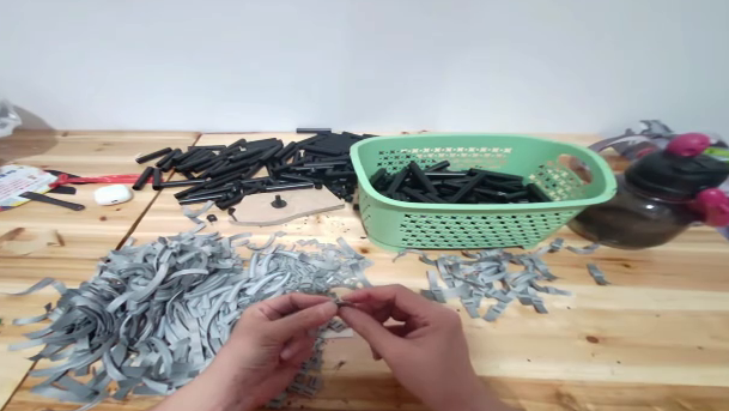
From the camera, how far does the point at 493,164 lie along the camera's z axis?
574 mm

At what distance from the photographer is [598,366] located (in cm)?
37.0

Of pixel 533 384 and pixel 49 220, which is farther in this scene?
pixel 49 220

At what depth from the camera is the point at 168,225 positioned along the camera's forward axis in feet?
1.590

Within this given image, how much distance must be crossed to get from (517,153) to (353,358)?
0.424m

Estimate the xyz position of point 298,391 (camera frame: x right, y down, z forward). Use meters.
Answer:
(-0.057, 0.216, 0.303)

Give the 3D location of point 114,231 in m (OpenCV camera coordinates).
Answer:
(-0.345, 0.047, 0.464)

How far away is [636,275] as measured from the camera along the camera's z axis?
492 millimetres

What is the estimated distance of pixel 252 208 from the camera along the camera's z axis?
20.58 inches

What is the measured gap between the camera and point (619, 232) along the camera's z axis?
52.2cm

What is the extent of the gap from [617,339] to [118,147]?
2.753ft

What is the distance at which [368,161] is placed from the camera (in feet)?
1.768

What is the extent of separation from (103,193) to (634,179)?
0.708m

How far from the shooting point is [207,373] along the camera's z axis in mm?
243

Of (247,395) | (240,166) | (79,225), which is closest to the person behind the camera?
(247,395)

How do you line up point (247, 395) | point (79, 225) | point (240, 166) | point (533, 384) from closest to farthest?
point (247, 395) < point (533, 384) < point (79, 225) < point (240, 166)

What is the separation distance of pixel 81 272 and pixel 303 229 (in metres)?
0.284

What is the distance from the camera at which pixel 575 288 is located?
18.08 inches

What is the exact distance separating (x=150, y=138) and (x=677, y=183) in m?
0.814

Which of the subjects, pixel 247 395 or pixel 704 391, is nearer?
pixel 247 395

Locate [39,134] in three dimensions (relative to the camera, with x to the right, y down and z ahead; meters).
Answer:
(-0.687, -0.203, 0.706)

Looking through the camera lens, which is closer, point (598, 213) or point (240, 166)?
point (598, 213)

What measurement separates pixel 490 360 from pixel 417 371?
0.479 feet
